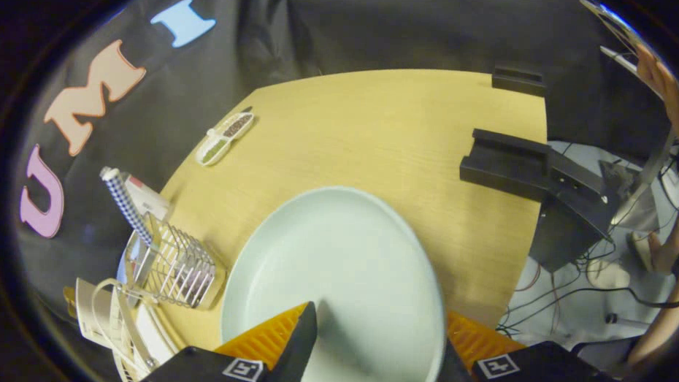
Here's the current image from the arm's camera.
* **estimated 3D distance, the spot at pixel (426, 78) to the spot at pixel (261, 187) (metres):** 0.317
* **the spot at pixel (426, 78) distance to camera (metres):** 0.329
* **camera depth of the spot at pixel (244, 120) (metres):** 0.492
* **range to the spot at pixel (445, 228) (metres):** 0.174
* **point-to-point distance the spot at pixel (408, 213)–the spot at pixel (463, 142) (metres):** 0.110
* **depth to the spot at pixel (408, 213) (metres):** 0.198
